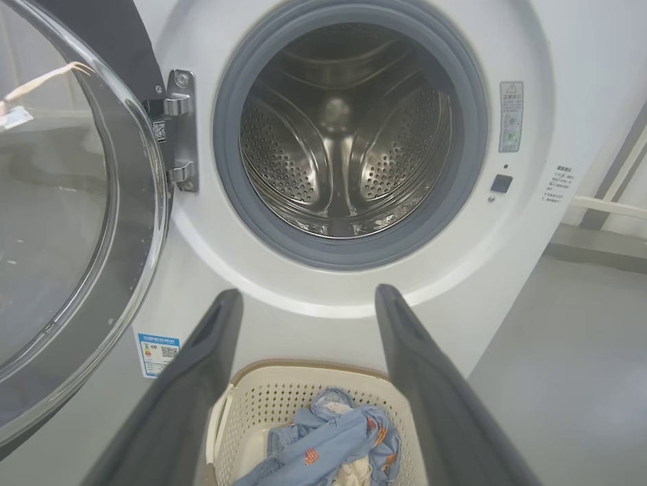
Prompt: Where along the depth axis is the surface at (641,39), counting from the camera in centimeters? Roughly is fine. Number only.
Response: 32

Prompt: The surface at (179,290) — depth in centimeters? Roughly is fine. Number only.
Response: 48

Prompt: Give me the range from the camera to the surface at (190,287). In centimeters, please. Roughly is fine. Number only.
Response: 47

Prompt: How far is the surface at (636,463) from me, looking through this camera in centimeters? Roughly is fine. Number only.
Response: 61

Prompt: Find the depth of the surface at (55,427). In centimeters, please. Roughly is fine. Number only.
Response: 51

